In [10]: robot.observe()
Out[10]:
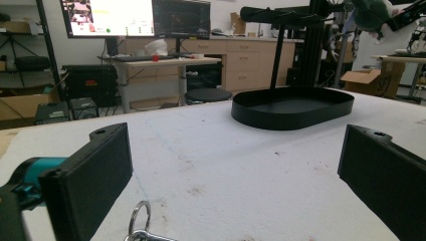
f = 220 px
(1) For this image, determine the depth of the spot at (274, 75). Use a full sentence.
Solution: Along the camera's viewing axis, the spot at (274, 75) is 49.1 cm out.
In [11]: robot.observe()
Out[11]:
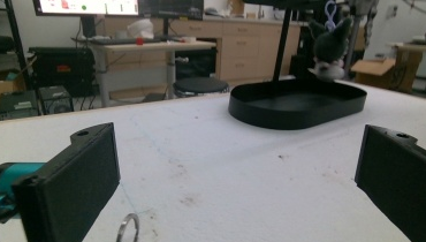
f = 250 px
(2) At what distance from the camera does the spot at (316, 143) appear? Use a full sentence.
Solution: The spot at (316, 143) has a depth from the camera of 32.6 cm.
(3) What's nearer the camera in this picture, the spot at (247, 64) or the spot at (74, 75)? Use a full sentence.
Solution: Looking at the spot at (247, 64) and the spot at (74, 75), what sits nearer the lens is the spot at (74, 75).
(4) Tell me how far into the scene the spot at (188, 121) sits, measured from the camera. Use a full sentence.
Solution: Measured from the camera, the spot at (188, 121) is 37.8 cm away.
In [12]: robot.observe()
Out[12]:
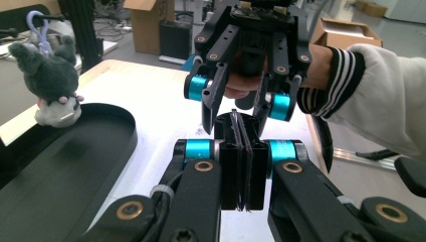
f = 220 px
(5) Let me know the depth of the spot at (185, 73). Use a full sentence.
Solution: The spot at (185, 73) appears at a camera distance of 61.4 cm.
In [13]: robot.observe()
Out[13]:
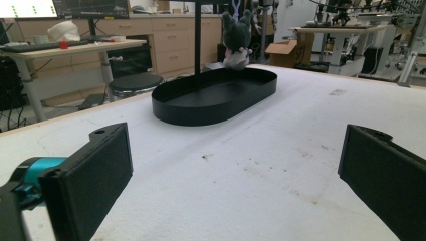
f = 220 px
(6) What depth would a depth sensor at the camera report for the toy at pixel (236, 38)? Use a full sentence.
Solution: Measured from the camera, the toy at pixel (236, 38) is 46.6 cm away.
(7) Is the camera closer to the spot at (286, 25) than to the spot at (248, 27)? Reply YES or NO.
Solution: NO
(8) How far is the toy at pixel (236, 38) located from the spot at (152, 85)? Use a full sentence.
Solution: A string stretched from the toy at pixel (236, 38) to the spot at (152, 85) would measure 85.8 cm.
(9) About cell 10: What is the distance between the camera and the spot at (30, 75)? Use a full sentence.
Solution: Looking through the camera, the spot at (30, 75) is about 238.4 cm away.
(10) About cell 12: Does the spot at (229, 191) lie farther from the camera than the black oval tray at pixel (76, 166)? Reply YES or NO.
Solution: NO
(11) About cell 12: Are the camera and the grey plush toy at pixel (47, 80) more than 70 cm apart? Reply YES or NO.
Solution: NO
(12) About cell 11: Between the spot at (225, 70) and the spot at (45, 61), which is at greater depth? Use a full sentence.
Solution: Of the spot at (225, 70) and the spot at (45, 61), the one farther from the camera is the spot at (225, 70).
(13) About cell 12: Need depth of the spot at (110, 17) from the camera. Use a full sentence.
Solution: Measured from the camera, the spot at (110, 17) is 302.6 cm away.
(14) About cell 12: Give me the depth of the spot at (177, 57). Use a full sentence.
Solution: The distance between the lens and the spot at (177, 57) is 219.7 cm.
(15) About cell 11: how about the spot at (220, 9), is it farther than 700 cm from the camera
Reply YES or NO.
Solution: NO
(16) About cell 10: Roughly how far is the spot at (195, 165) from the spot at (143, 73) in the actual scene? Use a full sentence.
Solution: The estimated distance from the spot at (143, 73) to the spot at (195, 165) is 219.3 cm.
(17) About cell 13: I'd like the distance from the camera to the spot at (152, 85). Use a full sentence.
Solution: Judging by eye, the spot at (152, 85) is 122.7 cm from the camera.
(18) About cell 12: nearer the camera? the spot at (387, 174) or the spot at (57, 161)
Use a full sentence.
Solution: Comparing how far the spot at (387, 174) and the spot at (57, 161) are from the camera, the nearer is the spot at (57, 161).
